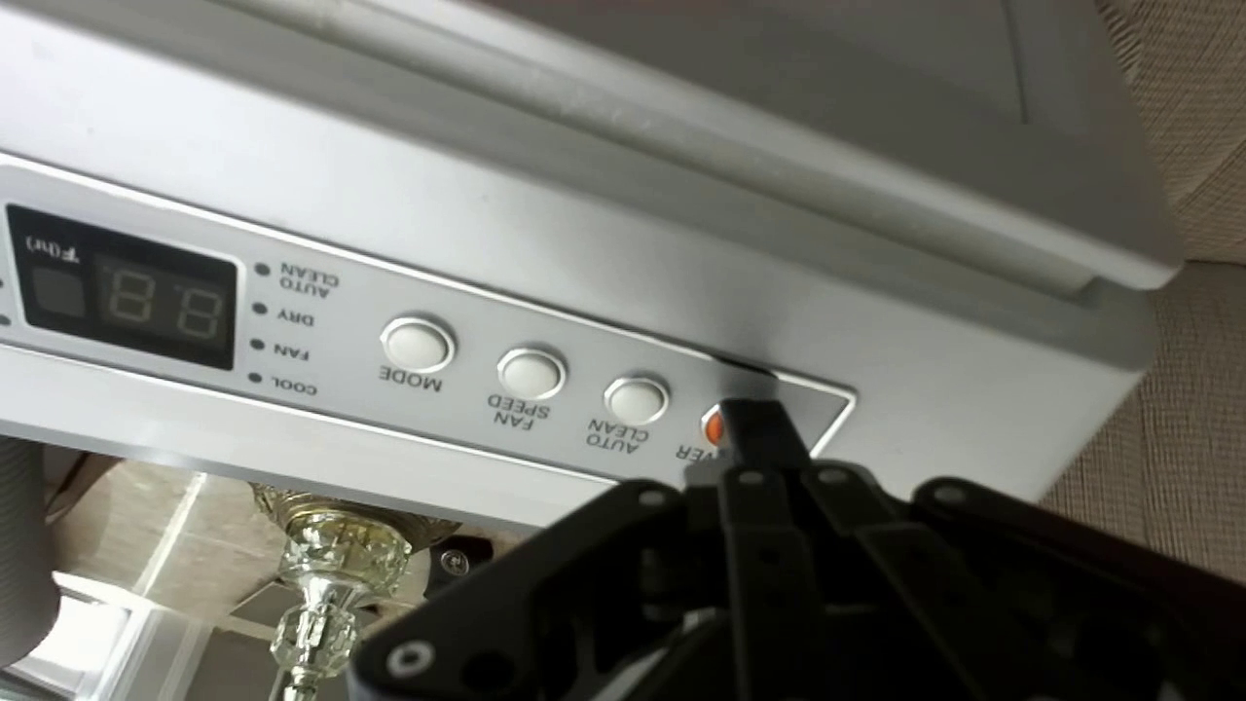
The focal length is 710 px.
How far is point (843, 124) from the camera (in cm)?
14.6
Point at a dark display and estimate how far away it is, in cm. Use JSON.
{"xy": [125, 286], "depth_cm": 14.4}
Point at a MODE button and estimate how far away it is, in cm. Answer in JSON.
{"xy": [418, 346], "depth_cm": 15.4}
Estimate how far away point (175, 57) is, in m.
0.119
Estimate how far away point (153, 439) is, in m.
0.172
